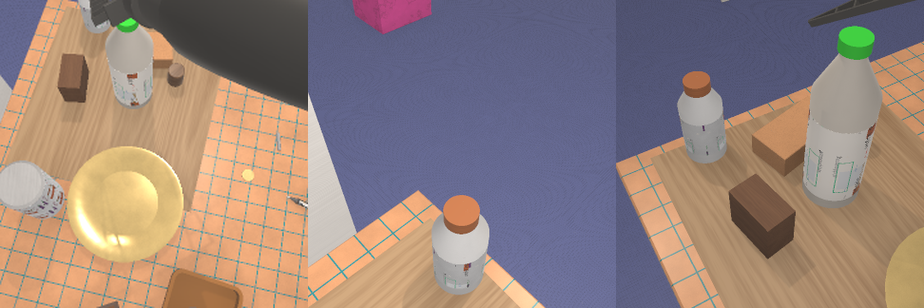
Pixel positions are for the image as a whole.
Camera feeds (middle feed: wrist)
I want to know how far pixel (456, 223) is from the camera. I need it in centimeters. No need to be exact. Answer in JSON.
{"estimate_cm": 30}
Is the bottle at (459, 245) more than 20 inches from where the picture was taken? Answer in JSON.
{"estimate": false}
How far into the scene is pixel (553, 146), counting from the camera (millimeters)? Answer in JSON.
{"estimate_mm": 1699}
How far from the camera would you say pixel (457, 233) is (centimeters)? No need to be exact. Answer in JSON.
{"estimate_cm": 31}
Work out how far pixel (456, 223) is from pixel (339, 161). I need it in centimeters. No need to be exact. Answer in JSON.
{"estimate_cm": 140}
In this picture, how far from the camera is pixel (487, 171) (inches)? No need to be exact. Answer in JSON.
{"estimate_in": 63}
